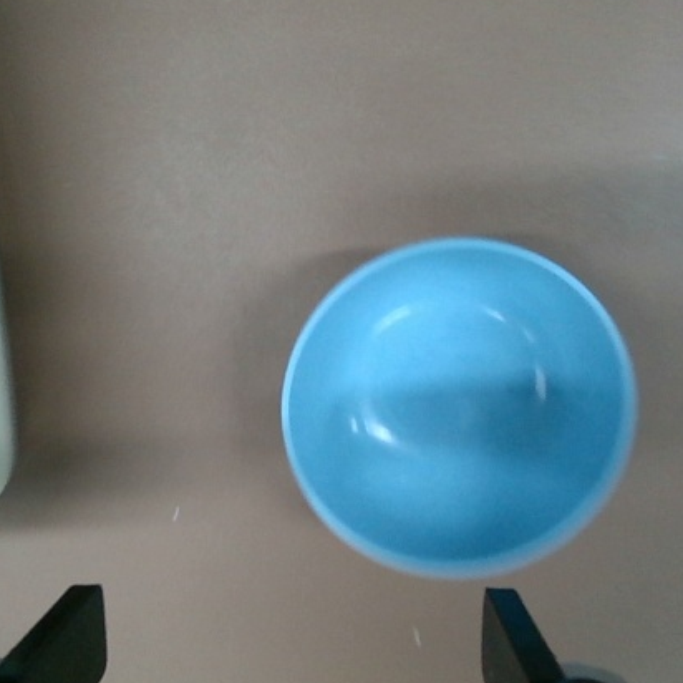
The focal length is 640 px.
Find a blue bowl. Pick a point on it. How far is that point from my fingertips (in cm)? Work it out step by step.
Where the fingertips would meet: pixel (293, 626), depth ≈ 16.4 cm
Blue bowl: pixel (458, 405), depth ≈ 29.1 cm
Forward = object depth − fingertip depth = 29.1 − 16.4 = 12.7 cm
Right of the fingertips ≈ 6.7 cm
Down from the fingertips ≈ -5.2 cm
Straight-line distance = √(forward² + right² + down²) = √(12.7² + 6.7² + (-5.2)²) = 15.3 cm
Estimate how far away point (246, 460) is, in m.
0.31
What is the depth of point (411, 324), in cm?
28.1
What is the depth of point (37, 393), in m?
0.30
